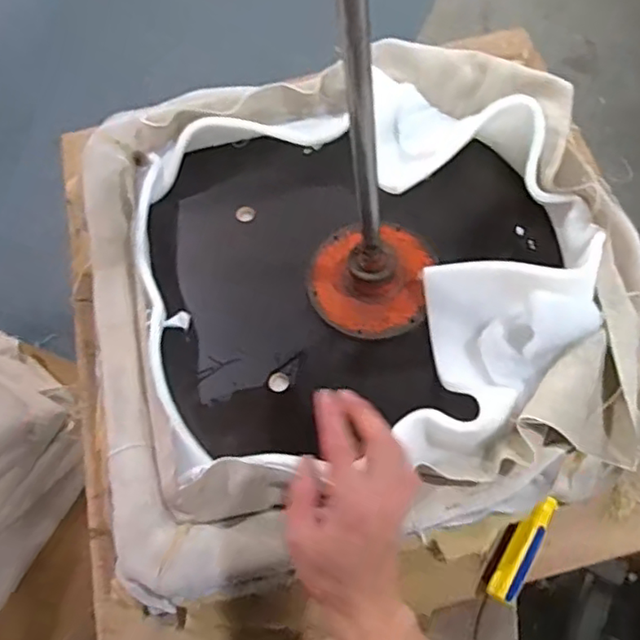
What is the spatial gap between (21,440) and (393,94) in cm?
102.3

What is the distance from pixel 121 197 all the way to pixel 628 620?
5.019 feet

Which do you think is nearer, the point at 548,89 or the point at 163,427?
the point at 163,427

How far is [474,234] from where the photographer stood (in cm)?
73.7

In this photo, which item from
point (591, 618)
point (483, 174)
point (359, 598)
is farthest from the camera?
point (591, 618)

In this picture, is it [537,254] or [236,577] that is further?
[537,254]

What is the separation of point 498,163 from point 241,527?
0.500m

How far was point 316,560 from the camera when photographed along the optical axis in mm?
416

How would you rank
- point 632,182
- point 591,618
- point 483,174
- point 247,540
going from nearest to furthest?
1. point 247,540
2. point 483,174
3. point 591,618
4. point 632,182

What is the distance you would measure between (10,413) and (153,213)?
28.73 inches

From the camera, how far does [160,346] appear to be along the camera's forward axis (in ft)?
2.143

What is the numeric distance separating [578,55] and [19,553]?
2.413m

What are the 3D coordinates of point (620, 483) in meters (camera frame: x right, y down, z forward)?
(0.318, 0.172, 0.621)

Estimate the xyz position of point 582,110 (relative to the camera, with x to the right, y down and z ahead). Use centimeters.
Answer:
(98.5, -78.0, 225.0)

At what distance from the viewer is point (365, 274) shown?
63.4cm

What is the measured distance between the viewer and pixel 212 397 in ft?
2.102

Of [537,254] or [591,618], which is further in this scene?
[591,618]

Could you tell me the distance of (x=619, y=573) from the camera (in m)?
1.444

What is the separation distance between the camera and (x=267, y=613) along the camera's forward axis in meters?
0.596

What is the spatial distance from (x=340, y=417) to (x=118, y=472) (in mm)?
282

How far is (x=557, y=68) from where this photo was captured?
7.577ft

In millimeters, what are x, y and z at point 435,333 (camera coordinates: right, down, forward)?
(122, 14, 628)

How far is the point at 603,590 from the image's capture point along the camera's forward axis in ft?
4.587
